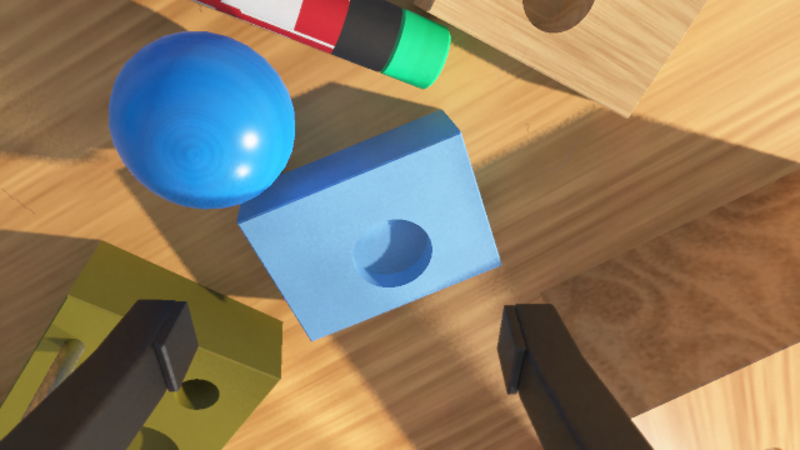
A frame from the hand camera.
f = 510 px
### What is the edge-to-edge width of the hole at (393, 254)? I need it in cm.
2.5 centimetres

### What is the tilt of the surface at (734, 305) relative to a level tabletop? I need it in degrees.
90 deg

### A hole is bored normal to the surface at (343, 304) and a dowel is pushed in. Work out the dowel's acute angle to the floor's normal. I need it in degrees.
0 deg

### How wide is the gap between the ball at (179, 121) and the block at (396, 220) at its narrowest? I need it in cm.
0.7 centimetres

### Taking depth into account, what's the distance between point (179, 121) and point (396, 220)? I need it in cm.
7.2 centimetres

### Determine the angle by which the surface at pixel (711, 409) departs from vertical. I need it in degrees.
90 deg

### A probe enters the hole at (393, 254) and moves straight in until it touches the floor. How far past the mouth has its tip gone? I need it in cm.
0.7 centimetres

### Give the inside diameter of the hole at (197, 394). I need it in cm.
1.3 centimetres

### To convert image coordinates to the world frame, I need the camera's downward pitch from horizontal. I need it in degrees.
59 deg

